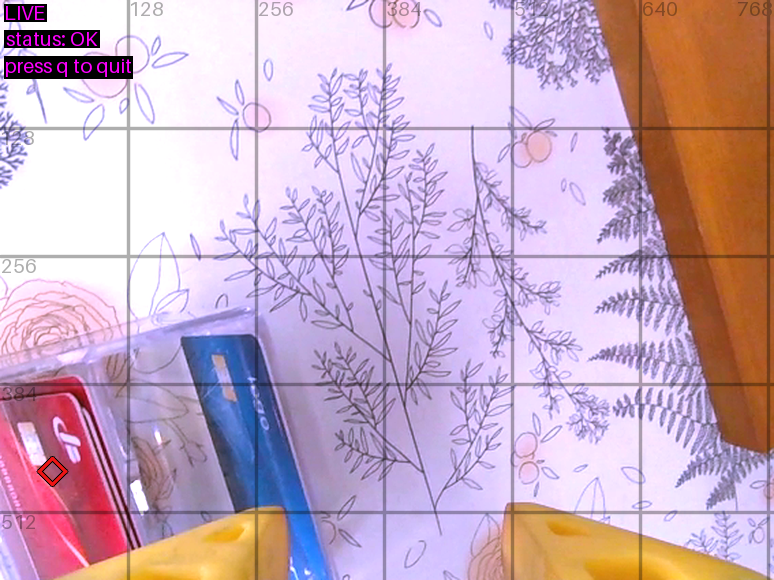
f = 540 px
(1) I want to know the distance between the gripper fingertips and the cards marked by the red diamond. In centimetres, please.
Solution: 8.4 centimeters
